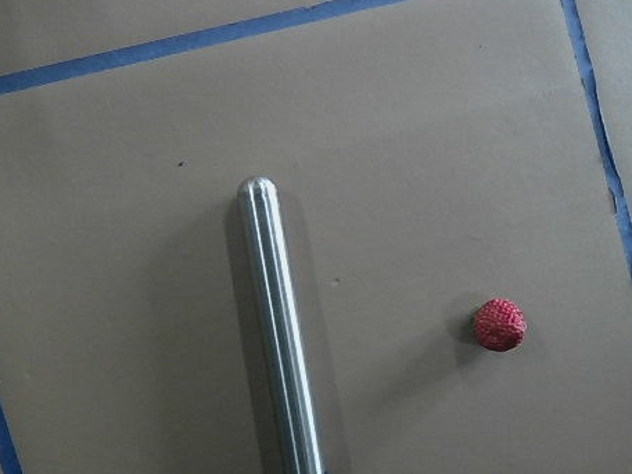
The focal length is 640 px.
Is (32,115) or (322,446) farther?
(322,446)

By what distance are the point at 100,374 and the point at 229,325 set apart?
3.04 inches

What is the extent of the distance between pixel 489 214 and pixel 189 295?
0.19 metres

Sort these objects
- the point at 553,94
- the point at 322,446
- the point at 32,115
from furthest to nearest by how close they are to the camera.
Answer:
1. the point at 553,94
2. the point at 322,446
3. the point at 32,115

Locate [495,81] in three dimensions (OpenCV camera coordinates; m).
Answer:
(0.113, -0.098, 0.408)

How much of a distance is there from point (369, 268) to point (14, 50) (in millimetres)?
237

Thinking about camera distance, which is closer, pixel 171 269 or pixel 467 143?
pixel 171 269

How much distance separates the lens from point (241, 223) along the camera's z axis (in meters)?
0.38

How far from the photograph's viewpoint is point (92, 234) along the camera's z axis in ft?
1.20

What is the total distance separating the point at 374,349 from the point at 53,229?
0.20 meters

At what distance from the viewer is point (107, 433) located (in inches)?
14.43

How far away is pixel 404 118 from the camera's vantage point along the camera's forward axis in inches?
15.63

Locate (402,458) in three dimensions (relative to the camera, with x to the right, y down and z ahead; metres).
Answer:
(0.053, 0.136, 0.398)

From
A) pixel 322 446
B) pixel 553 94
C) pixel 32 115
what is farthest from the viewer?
pixel 553 94

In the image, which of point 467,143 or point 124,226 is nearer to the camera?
point 124,226

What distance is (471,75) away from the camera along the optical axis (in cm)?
40.5

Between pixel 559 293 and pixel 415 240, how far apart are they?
10.3 centimetres

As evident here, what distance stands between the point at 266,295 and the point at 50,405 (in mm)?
136

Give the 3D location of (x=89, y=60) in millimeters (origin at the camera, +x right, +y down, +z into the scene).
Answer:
(-128, -100, 364)

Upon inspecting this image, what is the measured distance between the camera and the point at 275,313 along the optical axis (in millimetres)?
365

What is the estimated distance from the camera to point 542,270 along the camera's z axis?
16.27 inches

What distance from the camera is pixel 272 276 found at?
0.36m

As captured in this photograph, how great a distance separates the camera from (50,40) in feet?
1.18
